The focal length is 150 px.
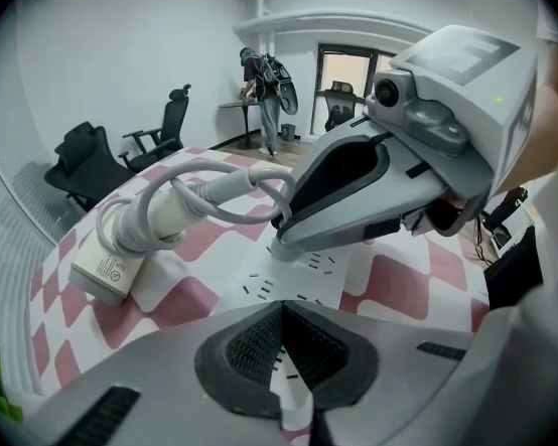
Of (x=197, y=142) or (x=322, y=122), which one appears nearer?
(x=197, y=142)

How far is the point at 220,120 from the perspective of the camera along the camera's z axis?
2.193 metres

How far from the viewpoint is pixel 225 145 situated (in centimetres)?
254.8

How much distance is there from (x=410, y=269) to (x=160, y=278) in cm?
29.6

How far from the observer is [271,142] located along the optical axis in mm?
2073

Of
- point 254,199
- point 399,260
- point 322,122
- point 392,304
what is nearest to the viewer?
point 392,304

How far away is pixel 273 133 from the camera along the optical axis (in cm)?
198.3

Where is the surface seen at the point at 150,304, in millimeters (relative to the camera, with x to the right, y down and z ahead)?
(-130, 82, 115)

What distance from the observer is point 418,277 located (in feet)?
0.471

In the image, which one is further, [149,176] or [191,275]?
[149,176]

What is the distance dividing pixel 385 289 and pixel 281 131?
3130 millimetres

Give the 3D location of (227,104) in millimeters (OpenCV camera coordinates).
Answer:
(-825, -1894, 1991)

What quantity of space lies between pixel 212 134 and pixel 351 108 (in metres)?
2.191

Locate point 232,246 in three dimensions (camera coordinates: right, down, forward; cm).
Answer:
(-5.4, 2.6, 16.8)

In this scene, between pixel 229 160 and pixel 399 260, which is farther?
pixel 229 160

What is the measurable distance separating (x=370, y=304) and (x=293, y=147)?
2.744 m

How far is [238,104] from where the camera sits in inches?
72.65

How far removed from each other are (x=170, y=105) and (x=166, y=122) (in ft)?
0.693

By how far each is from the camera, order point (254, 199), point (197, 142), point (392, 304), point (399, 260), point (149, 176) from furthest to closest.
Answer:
point (197, 142)
point (149, 176)
point (254, 199)
point (399, 260)
point (392, 304)

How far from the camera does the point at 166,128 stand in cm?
130.0

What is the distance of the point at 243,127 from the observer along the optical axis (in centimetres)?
271.0

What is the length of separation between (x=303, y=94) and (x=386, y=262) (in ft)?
10.499

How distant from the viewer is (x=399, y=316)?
4.57 inches
